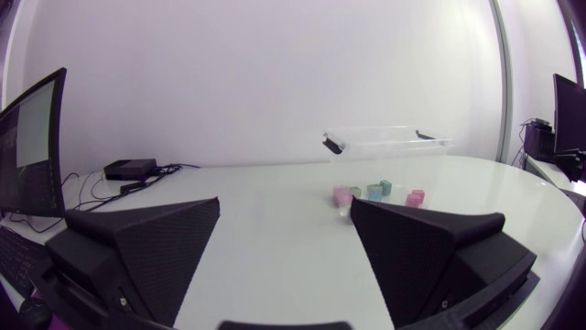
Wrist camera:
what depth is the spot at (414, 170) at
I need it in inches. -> 14.5 in.
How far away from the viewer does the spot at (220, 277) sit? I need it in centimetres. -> About 27.2 cm from the camera.
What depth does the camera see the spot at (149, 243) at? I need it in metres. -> Approximately 0.050 m.
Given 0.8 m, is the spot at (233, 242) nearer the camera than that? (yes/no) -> yes
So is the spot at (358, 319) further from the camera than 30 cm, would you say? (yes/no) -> no
